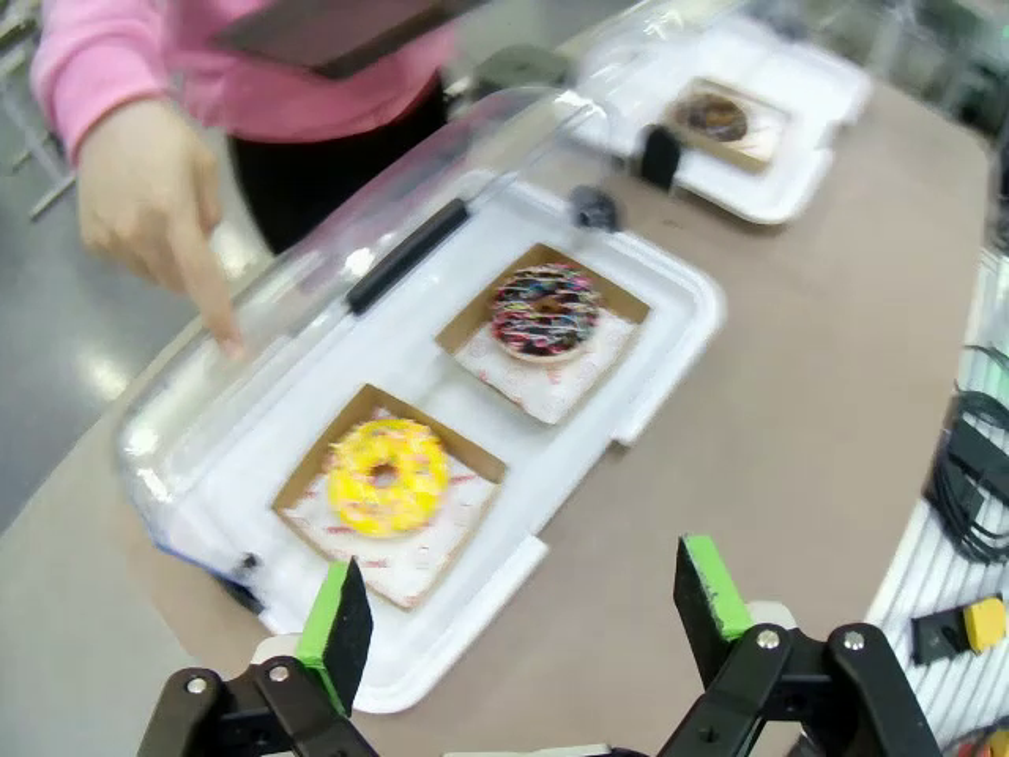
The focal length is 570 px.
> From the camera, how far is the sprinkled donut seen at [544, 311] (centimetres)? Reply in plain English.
From the viewpoint of this photo, the sprinkled donut seen at [544, 311] is 46.8 centimeters away.
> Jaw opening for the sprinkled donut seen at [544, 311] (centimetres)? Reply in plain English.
In reality, the sprinkled donut seen at [544, 311] is 8.8 centimeters wide.
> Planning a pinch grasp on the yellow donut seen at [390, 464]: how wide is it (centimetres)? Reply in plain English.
To fit around the yellow donut seen at [390, 464], the fingers should spread 9.2 centimeters.
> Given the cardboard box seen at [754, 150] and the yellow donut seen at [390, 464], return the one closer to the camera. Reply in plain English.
Looking at the cardboard box seen at [754, 150] and the yellow donut seen at [390, 464], what sits nearer the lens is the yellow donut.
